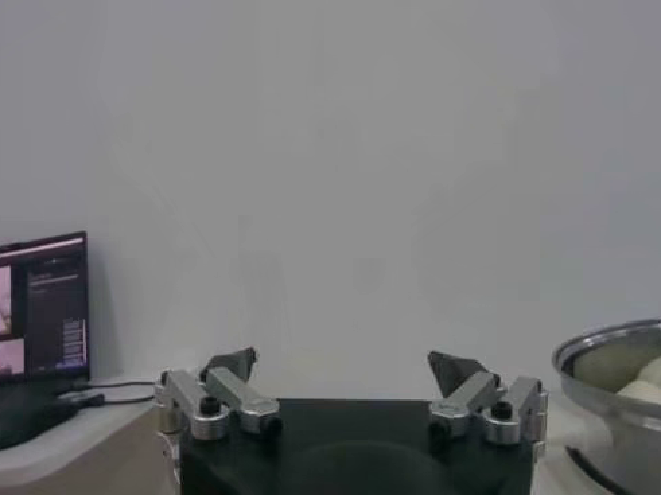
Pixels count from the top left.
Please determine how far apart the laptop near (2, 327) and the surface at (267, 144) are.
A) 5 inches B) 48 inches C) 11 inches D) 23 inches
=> D
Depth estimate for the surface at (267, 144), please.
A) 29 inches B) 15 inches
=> A
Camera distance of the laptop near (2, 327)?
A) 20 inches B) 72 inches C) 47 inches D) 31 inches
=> D
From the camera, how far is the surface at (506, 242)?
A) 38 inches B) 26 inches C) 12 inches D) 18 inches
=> B
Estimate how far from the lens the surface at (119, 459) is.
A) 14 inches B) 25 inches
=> B
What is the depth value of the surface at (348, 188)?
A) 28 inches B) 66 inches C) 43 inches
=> A
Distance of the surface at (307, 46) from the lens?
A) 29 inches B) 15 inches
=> A
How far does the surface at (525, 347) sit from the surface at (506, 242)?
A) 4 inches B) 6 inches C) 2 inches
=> B
